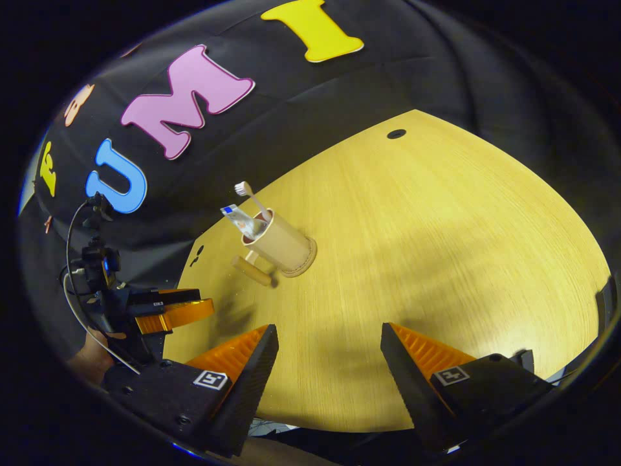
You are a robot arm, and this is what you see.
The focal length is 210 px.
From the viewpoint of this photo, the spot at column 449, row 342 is 14.4 cm away.
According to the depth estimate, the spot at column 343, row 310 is 25.4 cm from the camera.
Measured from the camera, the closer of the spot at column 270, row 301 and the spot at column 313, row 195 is the spot at column 270, row 301.
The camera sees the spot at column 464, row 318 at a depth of 14.9 cm.
